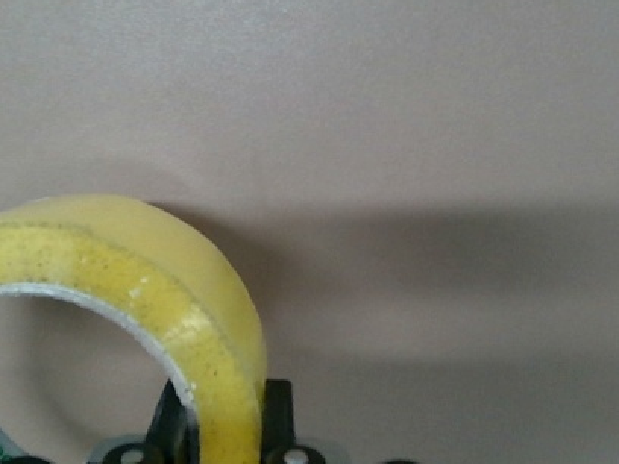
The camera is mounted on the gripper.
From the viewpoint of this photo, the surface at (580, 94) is 19.9 cm away.
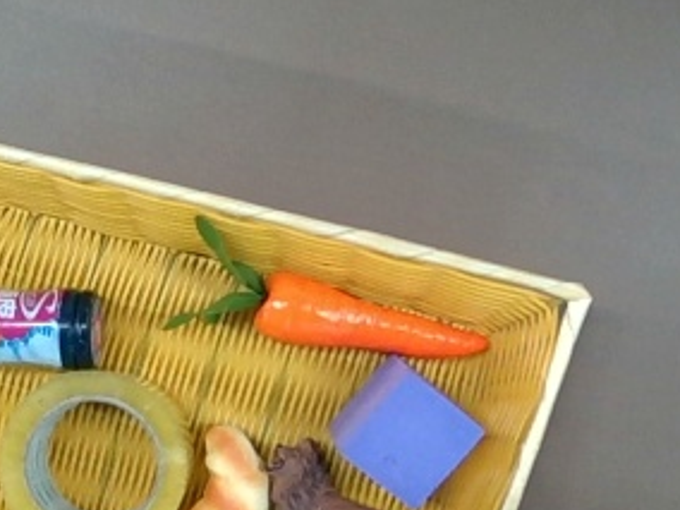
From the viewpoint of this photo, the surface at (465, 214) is 58.8 cm away.
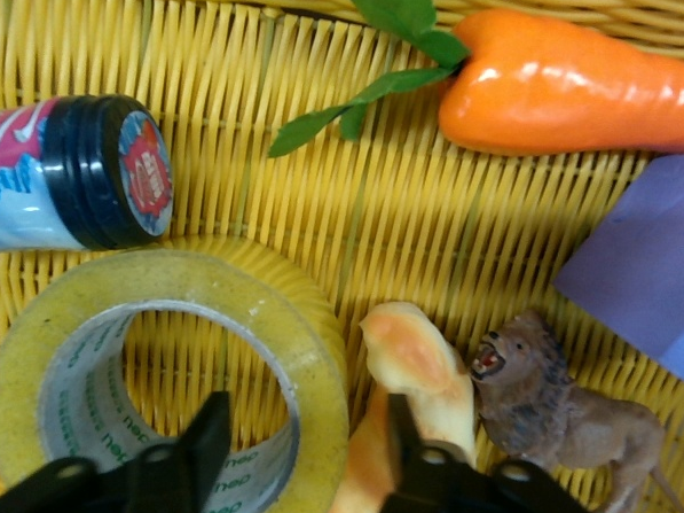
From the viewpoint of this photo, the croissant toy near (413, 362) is 16.2 cm away.
